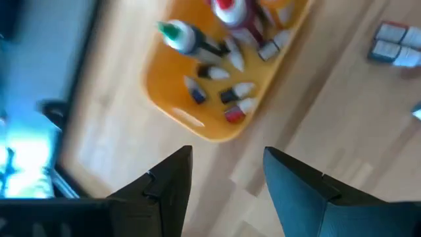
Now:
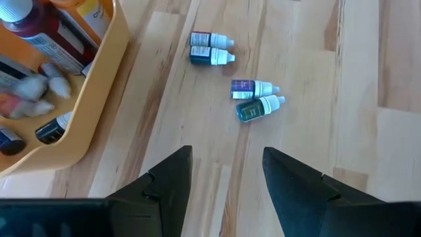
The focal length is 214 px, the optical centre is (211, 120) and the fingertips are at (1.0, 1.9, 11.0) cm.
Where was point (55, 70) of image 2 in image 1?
[235, 45]
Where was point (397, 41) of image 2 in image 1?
out of view
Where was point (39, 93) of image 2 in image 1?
[222, 64]
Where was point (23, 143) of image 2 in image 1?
[207, 98]
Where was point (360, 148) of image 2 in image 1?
out of view
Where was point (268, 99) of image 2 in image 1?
out of view
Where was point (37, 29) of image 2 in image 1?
[242, 27]
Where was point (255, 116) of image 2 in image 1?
out of view
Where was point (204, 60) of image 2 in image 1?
[386, 59]
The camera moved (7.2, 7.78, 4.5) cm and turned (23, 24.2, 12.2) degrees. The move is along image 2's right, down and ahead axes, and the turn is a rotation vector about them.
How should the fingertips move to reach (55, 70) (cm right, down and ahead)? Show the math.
In image 1: (235, 45)
Lens distortion: small
Without the rotation = (235, 45) rotated by (-23, -24.2, -12.2) degrees = (136, 139)
Disparity in x = 136 - 55 = 81 px
Pixels from centre = 136 - 211 = -75 px
Depth = (focal length · move right - pixels from centre · move ahead) / disparity = (214 · 7.2 - (-75) · 4.5) / 81 = (1540.8 - (-337.5)) / 81 = 1878.3 / 81 = 23.2 cm
Right of the camera ≈ -17.2 cm
Down from the camera ≈ -5.4 cm
Offset = (right, down, depth) - fingertips = (-17.2, -5.4, 23.2) - (1.0, 1.9, 11.0) = (-18.2, -7.3, 12.2) cm
Between the fingers? no
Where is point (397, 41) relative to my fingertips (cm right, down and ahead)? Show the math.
In image 1: out of view, so can't triangulate
Depth ≈ 23.5 cm
Right of the camera ≈ 20.7 cm
Down from the camera ≈ -8.7 cm
Offset = (right, down, depth) - fingertips = (20.7, -8.7, 23.5) - (1.0, 1.9, 11.0) = (19.7, -10.6, 12.5) cm
Between the fingers? no
